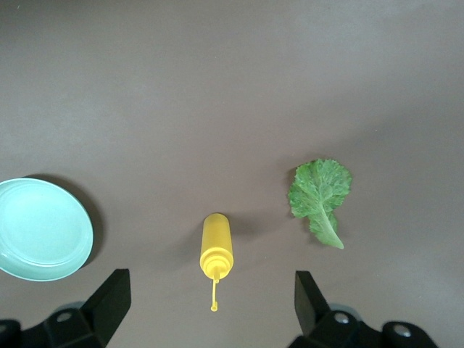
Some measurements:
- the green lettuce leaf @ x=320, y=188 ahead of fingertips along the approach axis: 13.2 inches
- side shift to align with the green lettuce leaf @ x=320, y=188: Right: 6.6 inches
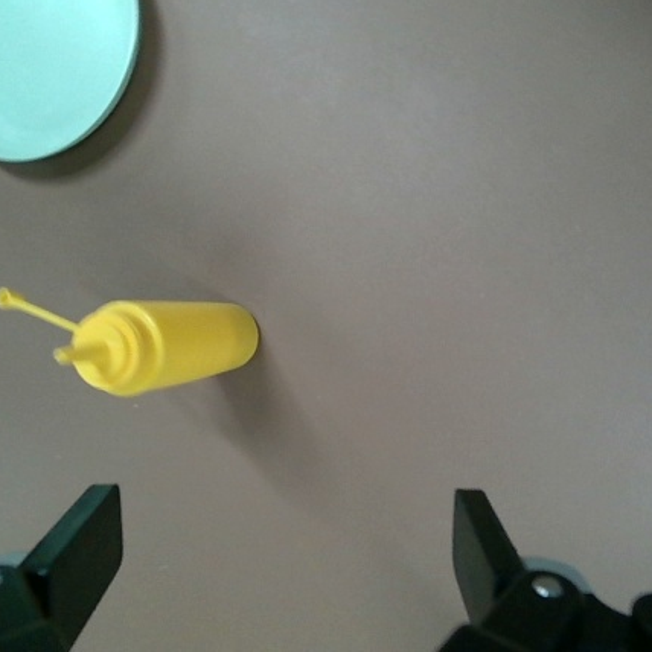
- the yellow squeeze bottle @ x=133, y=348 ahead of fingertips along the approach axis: 5.0 inches
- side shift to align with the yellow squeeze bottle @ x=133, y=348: Left: 3.3 inches
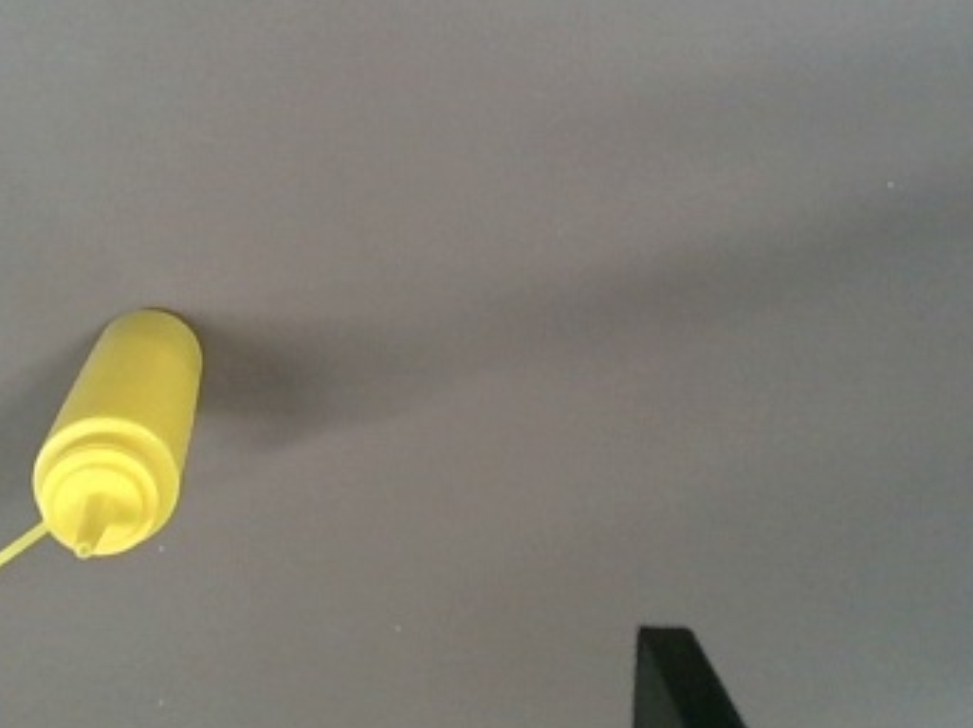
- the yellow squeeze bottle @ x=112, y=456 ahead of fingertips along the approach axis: 7.5 inches
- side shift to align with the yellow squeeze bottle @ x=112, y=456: Left: 3.1 inches
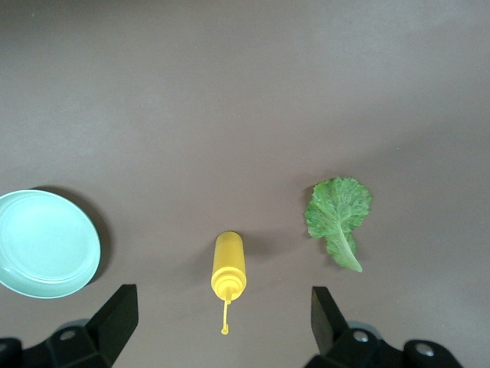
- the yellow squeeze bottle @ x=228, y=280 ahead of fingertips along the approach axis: 8.5 inches
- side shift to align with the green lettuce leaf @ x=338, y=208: Right: 6.7 inches
